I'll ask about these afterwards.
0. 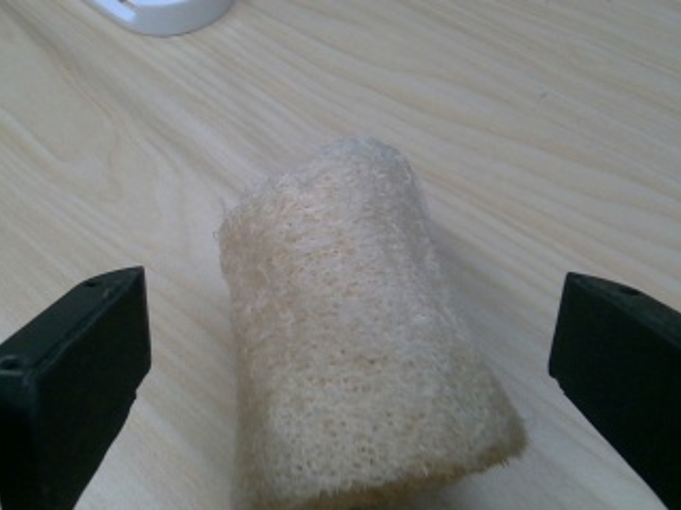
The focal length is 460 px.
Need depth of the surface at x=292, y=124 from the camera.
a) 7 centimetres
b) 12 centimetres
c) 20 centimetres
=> c
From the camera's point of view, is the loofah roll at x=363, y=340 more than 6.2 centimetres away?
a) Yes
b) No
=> a
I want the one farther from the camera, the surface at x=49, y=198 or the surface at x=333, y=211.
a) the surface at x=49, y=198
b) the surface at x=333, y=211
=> a
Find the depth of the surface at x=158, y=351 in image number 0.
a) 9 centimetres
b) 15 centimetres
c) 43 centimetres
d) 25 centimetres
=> b
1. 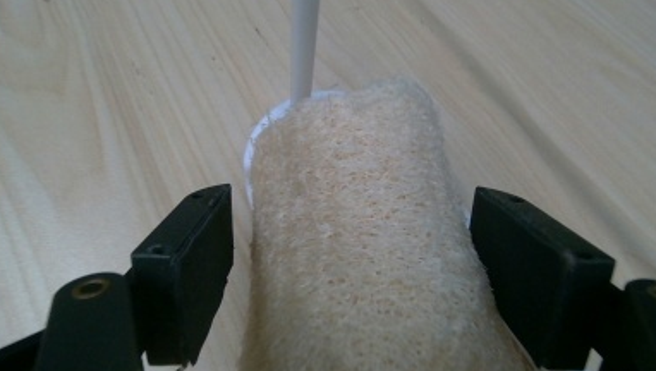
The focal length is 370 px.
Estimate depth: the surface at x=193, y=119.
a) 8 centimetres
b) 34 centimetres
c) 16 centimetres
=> c
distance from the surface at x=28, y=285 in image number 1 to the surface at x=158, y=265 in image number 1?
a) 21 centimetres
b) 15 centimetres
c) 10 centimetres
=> c
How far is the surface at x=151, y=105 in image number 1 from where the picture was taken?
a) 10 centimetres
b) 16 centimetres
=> b
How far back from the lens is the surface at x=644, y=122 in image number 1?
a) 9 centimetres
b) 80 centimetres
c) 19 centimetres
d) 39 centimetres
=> c
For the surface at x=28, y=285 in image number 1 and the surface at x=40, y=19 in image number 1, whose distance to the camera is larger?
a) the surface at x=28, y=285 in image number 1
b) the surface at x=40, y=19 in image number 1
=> b
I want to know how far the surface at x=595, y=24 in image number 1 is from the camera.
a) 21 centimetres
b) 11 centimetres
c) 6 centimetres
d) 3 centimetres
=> a
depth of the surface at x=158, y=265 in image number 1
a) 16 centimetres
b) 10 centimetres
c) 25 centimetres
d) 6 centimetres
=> d
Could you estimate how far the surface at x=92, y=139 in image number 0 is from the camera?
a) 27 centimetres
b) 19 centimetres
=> b
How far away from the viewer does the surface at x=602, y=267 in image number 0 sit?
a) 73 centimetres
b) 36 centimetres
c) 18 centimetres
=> c
